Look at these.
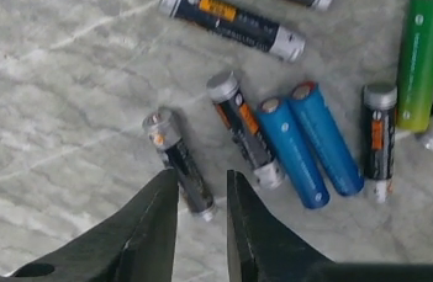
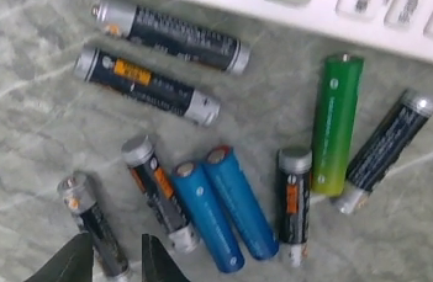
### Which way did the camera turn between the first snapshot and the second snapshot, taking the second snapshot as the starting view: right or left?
left

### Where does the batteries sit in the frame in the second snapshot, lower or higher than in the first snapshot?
lower

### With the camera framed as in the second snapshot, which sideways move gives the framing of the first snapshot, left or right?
left

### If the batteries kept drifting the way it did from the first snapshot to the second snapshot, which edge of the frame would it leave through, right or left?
left

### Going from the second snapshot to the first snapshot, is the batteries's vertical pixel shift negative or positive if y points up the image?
positive

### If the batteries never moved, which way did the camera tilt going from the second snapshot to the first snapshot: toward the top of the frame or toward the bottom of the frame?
toward the bottom of the frame

